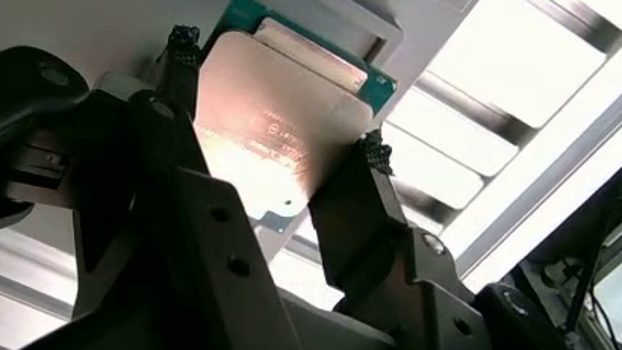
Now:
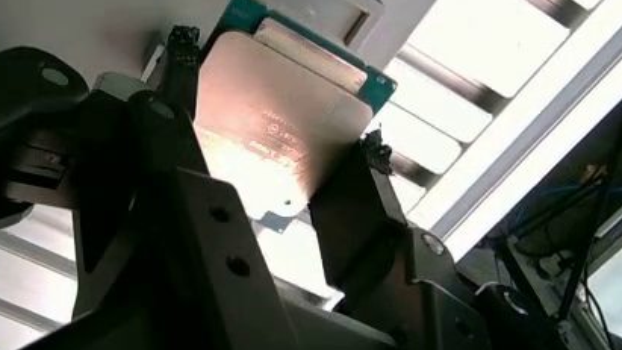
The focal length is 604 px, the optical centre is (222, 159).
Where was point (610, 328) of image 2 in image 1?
[618, 337]
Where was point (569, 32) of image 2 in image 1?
[606, 57]
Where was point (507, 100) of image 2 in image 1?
[535, 131]
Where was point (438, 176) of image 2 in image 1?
[456, 211]
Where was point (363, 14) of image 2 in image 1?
[380, 40]
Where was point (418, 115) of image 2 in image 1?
[437, 148]
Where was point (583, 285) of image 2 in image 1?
[589, 294]
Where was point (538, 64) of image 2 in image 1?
[569, 92]
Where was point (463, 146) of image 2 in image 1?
[485, 180]
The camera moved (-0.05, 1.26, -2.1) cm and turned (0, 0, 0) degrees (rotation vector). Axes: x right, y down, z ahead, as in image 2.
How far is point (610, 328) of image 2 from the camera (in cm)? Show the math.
In image 1: (618, 337)
Lens distortion: small
Without the rotation = (618, 337) rotated by (0, 0, 0) degrees = (618, 337)
Parallax in y = 337 - 328 = 9 px, too small to triangulate
Depth ≈ 127.4 cm
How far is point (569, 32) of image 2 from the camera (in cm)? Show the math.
In image 1: (606, 57)
Lens distortion: small
Without the rotation = (606, 57) rotated by (0, 0, 0) degrees = (606, 57)
Parallax in x = 606 - 569 = 37 px
Pixels from centre = 606 - 222 = 384 px
Depth = (focal length × move right - pixels from centre × move ahead) / parallax = (604 × (-0.05) - 384 × (-2.1)) / 37 = (-30.2 - (-806.4)) / 37 = 776.2 / 37 = 21.0 cm
